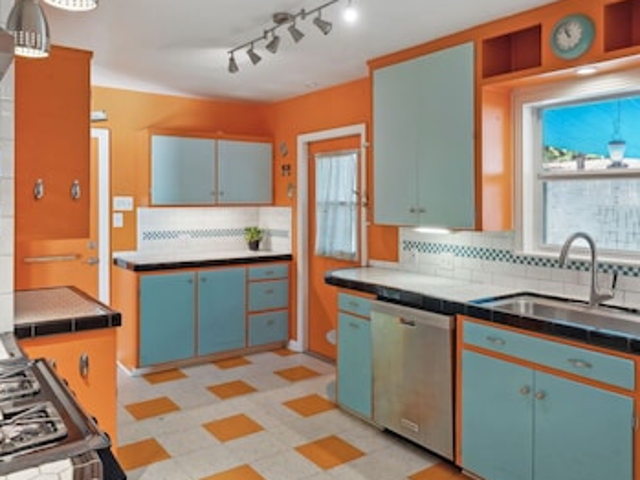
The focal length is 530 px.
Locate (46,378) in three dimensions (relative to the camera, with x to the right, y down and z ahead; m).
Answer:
(-0.81, 0.40, 1.61)

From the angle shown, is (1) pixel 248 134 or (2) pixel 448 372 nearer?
(2) pixel 448 372

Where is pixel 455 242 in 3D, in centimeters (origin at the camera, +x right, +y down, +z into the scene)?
(91, 1, 351)

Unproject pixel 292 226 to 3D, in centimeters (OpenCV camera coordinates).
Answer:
(-26, -15, 512)

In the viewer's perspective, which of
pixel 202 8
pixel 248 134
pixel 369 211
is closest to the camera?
pixel 202 8

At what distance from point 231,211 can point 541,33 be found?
3570 mm

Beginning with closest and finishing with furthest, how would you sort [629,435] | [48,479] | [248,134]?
[48,479] < [629,435] < [248,134]

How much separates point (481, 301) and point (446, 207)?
64cm

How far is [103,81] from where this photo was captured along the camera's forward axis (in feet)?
14.6

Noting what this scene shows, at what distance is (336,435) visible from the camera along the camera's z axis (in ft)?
10.8

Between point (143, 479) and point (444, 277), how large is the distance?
213 centimetres

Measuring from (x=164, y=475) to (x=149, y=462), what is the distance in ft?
0.59

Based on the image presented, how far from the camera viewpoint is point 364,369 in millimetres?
3386

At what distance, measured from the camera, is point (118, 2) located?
8.72ft

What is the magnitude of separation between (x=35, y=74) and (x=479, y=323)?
98.4 inches

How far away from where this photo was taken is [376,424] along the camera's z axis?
3312 millimetres

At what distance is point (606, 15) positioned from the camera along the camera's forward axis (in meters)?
2.38

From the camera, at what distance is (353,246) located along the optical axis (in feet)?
14.6

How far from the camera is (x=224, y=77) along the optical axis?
4260mm

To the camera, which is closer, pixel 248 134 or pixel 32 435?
pixel 32 435

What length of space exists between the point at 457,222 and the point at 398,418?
1200 millimetres

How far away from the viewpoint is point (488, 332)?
2.60m

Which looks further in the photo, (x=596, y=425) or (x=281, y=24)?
(x=281, y=24)
